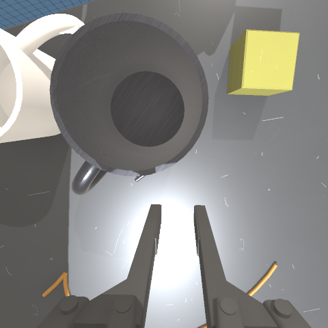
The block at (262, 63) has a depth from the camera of 0.150 m.
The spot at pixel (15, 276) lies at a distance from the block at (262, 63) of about 0.314 m.
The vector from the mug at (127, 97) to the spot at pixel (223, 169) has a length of 0.116 m.
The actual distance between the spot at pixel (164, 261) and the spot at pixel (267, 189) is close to 0.137 m.
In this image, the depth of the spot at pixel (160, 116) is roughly 0.194 m.
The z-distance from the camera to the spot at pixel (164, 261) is 0.231 m.
